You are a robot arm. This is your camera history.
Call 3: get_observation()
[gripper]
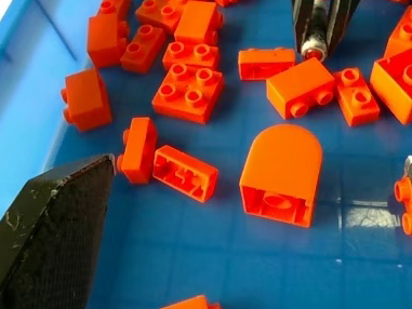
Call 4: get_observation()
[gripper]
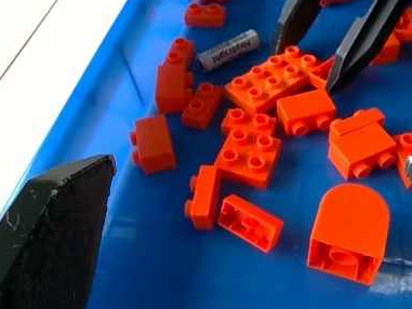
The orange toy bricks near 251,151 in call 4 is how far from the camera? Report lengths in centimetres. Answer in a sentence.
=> The orange toy bricks near 251,151 in call 4 lies at roughly 23.4cm from the camera.
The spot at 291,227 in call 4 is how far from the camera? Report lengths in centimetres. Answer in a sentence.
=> The spot at 291,227 in call 4 has a depth from the camera of 21.3cm.
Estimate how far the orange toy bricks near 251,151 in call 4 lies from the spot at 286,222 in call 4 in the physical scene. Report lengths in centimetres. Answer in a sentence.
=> A straight line from the spot at 286,222 in call 4 to the orange toy bricks near 251,151 in call 4 would be 4.3cm long.
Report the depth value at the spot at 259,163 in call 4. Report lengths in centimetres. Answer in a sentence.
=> The spot at 259,163 in call 4 sits 22.7cm from the camera.
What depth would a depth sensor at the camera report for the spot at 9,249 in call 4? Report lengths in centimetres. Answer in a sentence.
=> The spot at 9,249 in call 4 sits 6.3cm from the camera.
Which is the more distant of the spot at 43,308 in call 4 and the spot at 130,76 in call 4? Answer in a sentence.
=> As for the spot at 43,308 in call 4 and the spot at 130,76 in call 4, the farther away is the spot at 130,76 in call 4.
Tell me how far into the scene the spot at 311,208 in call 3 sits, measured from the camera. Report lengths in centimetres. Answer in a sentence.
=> The spot at 311,208 in call 3 lies at roughly 17.6cm from the camera.
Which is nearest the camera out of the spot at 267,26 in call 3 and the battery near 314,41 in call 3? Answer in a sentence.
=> In the depth comparison of the spot at 267,26 in call 3 and the battery near 314,41 in call 3, the closer one is the battery near 314,41 in call 3.
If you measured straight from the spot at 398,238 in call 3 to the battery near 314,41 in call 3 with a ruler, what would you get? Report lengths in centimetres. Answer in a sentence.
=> As the crow flies, the spot at 398,238 in call 3 to the battery near 314,41 in call 3 is 10.7cm.
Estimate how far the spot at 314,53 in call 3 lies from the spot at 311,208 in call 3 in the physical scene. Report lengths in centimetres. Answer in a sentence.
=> distance from the spot at 311,208 in call 3 to the spot at 314,53 in call 3 is roughly 9.1cm
